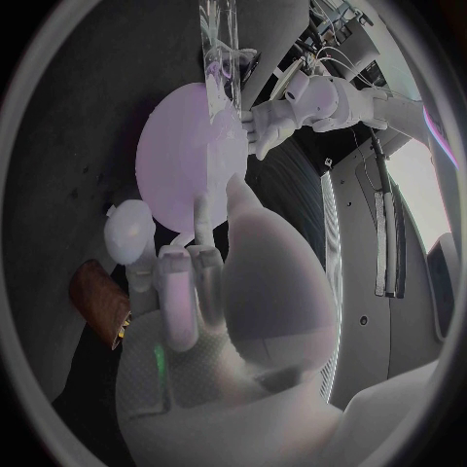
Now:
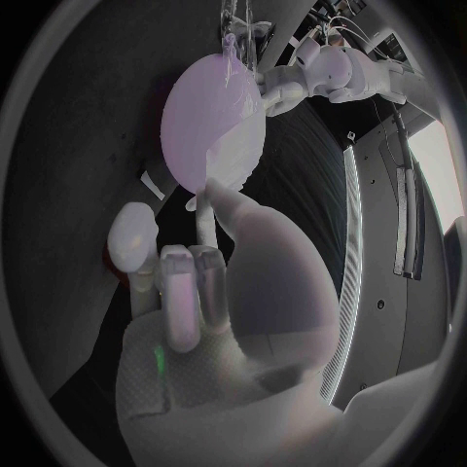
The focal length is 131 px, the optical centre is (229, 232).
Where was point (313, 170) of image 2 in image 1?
[292, 197]
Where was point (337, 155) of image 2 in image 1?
[314, 181]
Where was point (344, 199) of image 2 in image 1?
[322, 223]
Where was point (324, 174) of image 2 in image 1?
[302, 200]
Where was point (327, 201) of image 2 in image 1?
[305, 227]
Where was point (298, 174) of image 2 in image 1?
[277, 202]
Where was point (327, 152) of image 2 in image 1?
[305, 178]
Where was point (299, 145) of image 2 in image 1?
[278, 173]
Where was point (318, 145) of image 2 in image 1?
[297, 172]
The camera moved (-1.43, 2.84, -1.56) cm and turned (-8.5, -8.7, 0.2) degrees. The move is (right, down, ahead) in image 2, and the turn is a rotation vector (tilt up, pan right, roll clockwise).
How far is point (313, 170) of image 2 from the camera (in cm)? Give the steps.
Match in image 1: (292, 197)
Lens distortion: too large to triangulate
Depth ≈ 115.7 cm
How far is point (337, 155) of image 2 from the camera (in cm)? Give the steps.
Match in image 1: (314, 181)
Lens distortion: too large to triangulate
Depth ≈ 152.6 cm
